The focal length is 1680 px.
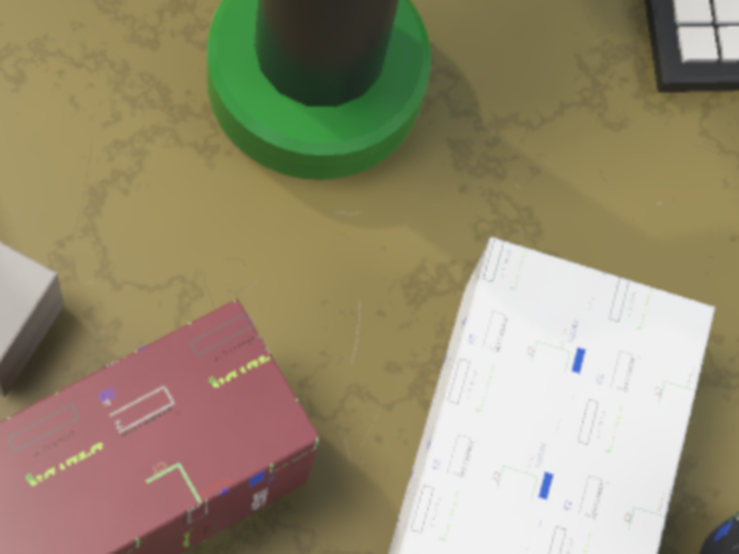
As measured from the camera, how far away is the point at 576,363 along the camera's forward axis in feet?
2.15

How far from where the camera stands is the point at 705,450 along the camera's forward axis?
2.356 feet

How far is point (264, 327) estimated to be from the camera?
0.72 meters

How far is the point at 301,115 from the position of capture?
71.2 cm

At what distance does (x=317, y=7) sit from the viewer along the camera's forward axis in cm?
63.4

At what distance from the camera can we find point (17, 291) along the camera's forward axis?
666 millimetres

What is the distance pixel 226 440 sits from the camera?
61.9cm

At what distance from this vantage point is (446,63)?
76.7 centimetres

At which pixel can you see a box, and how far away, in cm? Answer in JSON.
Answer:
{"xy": [133, 464], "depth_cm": 61.2}
